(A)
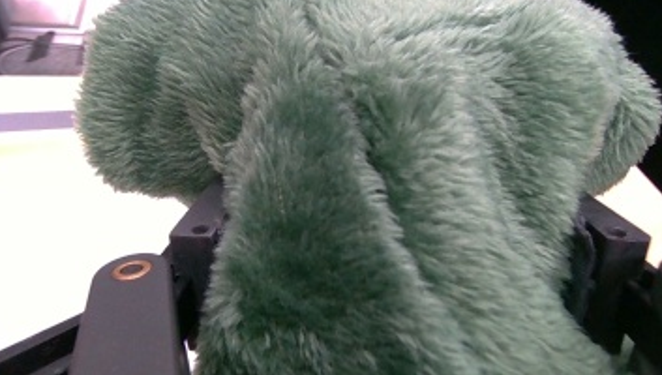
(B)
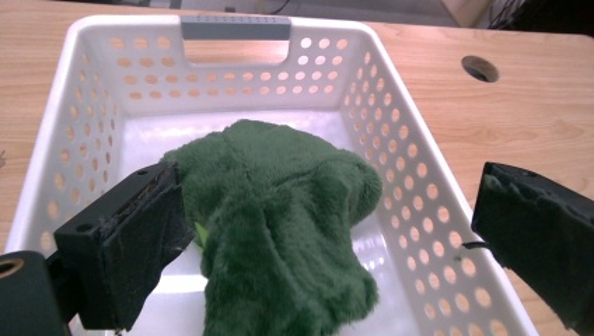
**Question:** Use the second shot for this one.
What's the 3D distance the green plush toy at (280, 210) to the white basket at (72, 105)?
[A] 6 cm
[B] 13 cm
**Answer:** [B]

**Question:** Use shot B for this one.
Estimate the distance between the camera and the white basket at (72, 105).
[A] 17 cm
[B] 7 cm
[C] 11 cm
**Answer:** [A]

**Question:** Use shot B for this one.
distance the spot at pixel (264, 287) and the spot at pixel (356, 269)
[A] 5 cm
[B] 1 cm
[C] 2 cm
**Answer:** [A]

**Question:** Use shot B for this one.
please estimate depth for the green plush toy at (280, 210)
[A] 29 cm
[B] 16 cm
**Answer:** [B]

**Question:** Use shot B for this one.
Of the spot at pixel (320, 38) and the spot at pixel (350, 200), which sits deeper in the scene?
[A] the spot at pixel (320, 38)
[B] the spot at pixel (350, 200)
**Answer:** [A]

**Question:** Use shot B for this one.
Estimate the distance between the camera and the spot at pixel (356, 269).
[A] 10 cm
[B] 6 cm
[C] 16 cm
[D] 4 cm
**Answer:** [C]

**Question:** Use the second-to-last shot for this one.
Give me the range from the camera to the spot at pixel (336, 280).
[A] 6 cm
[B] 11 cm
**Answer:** [A]

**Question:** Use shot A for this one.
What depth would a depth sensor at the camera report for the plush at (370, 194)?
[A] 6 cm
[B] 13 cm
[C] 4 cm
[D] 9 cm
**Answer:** [A]

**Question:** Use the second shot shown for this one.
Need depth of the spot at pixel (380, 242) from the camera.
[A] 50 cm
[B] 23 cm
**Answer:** [B]

